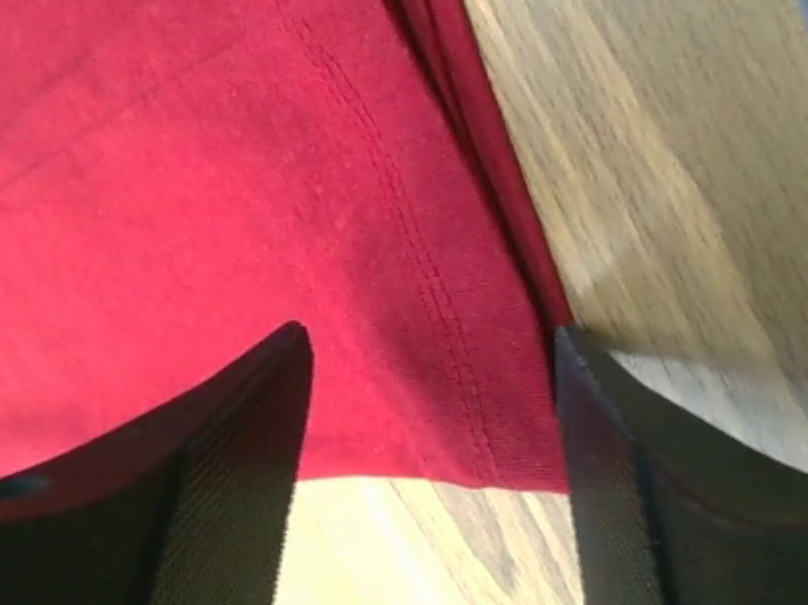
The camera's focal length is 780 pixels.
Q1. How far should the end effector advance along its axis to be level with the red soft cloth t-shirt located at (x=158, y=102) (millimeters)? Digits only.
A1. 59

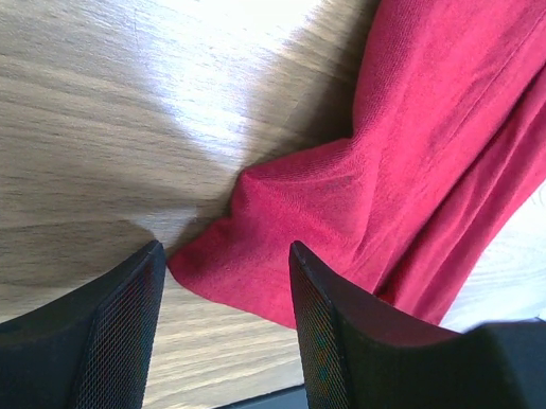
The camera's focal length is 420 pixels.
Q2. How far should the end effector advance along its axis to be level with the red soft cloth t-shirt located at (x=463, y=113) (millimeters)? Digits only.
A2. 83

